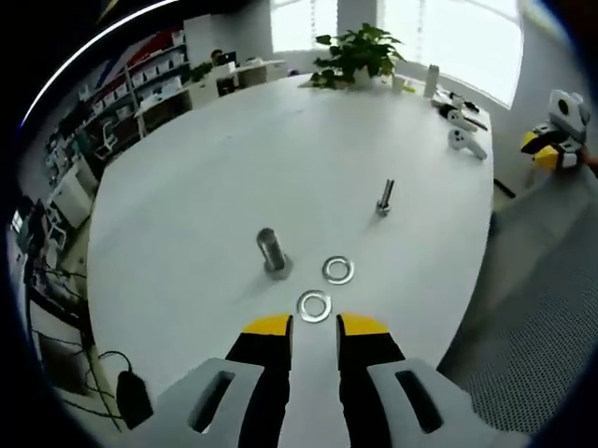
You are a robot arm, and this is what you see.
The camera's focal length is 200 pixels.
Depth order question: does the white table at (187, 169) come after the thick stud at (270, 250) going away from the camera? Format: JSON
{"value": true}
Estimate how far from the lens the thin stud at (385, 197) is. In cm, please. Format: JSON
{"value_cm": 24.6}
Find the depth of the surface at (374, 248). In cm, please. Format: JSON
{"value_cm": 23.5}
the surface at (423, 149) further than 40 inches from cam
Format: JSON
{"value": false}
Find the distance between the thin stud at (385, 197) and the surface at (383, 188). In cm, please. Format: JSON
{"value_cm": 6.5}
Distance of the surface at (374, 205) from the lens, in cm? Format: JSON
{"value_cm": 27.9}
